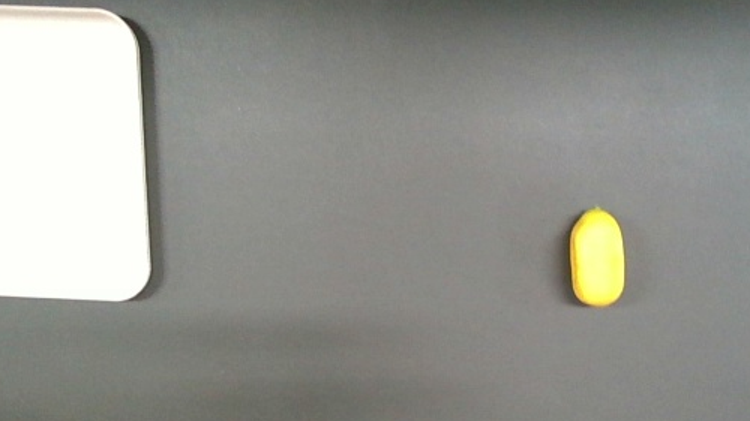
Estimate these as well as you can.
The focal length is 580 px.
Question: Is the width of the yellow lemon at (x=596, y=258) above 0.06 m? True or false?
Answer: false

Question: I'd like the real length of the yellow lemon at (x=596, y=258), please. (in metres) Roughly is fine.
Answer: approx. 0.09 m

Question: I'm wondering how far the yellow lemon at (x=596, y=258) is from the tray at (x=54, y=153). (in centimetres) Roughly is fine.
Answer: approx. 50 cm

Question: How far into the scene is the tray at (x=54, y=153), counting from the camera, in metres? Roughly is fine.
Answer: approx. 0.54 m

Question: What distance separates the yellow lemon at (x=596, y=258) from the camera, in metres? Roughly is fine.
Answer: approx. 0.48 m

